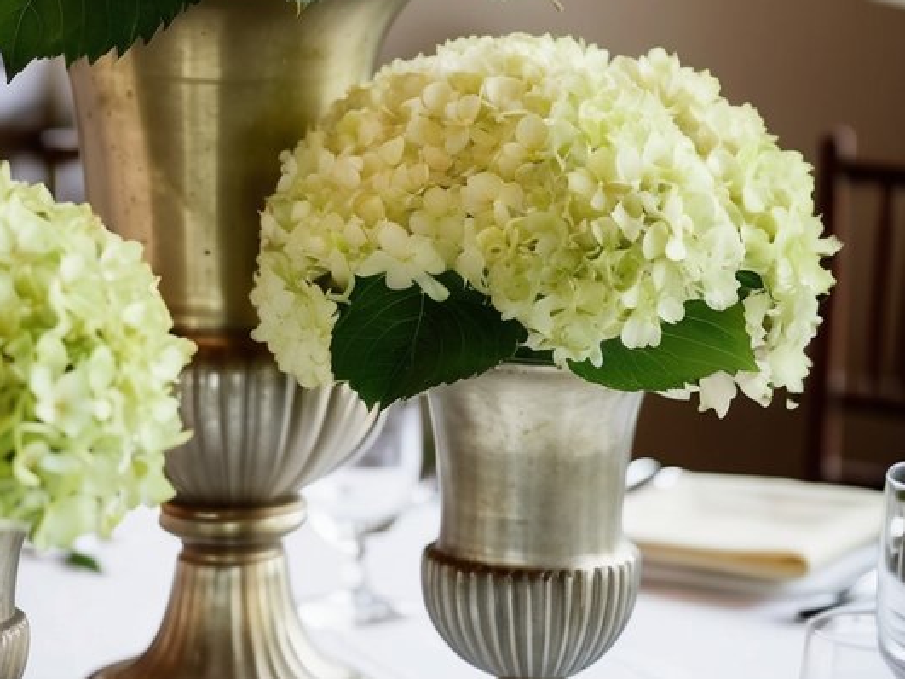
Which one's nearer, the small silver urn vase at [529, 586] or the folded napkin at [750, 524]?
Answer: The small silver urn vase.
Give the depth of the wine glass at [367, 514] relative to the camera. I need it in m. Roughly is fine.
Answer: 1.7 meters.
